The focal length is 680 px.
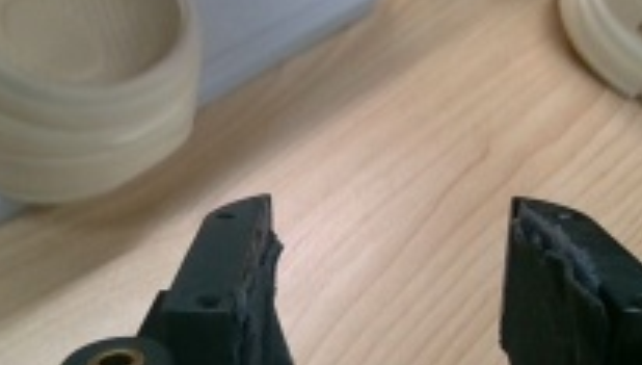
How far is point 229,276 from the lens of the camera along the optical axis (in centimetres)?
8.4

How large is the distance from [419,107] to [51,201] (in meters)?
0.17

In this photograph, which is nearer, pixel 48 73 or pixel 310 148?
pixel 48 73

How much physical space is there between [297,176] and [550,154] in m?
0.13

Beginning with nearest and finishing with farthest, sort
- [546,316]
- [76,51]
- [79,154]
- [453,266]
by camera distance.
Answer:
1. [546,316]
2. [79,154]
3. [76,51]
4. [453,266]

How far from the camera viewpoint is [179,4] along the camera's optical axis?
219 mm

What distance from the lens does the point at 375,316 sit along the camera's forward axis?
0.25 metres

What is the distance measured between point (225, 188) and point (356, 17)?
0.12 meters

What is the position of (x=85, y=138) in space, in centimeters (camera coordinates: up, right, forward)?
(1.2, -6.8, 19.8)

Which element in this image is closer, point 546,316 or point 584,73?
point 546,316

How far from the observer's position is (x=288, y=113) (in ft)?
0.96

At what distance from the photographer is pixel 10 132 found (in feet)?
0.64

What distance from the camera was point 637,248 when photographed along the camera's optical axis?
30.9cm

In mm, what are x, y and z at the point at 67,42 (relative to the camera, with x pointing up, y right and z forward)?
(45, -83, 226)

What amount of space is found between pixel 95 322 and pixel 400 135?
0.15 meters

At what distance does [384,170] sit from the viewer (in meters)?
0.29

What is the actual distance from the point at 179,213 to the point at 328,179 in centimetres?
6.4

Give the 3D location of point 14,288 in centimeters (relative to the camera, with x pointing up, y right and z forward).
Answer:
(-3.5, -10.0, 21.7)

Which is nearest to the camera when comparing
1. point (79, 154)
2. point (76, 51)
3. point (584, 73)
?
point (79, 154)

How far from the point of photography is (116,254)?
0.23 metres

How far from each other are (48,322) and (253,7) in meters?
0.17

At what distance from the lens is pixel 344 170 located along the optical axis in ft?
0.94
